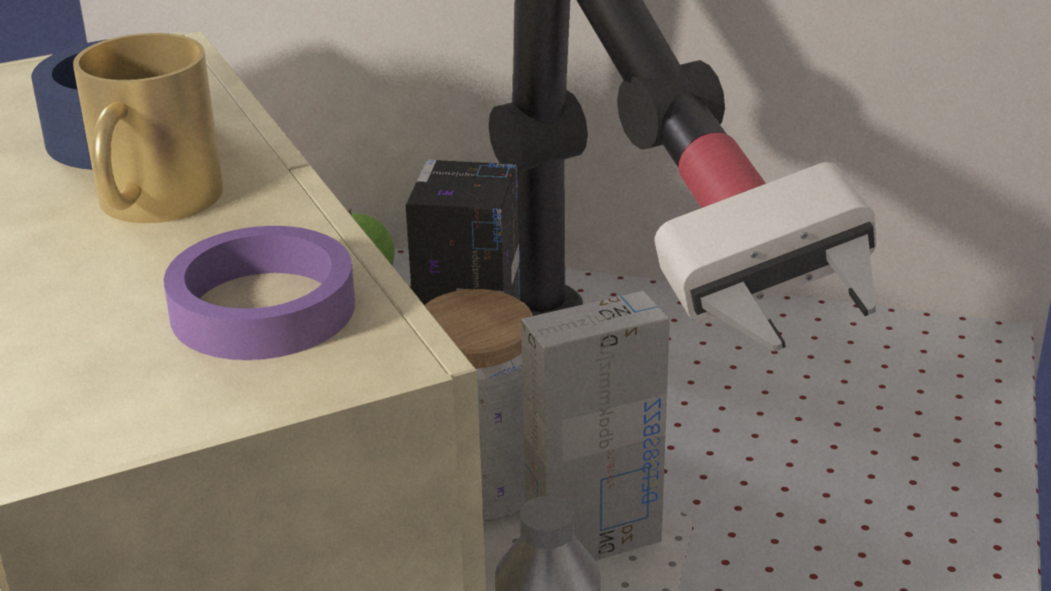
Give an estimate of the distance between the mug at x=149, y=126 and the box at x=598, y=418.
0.330 m or so.
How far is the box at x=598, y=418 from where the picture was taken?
Around 0.967 m.
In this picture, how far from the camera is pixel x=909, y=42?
Around 1.182 m.
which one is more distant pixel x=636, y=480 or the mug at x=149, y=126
Pixel x=636, y=480.
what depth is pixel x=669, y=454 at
The depth is 1.132 m.
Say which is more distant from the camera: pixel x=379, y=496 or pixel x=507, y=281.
My answer is pixel x=507, y=281.
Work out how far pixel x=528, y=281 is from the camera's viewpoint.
About 1.229 m from the camera.
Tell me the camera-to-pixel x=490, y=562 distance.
I'd say 1.029 m.
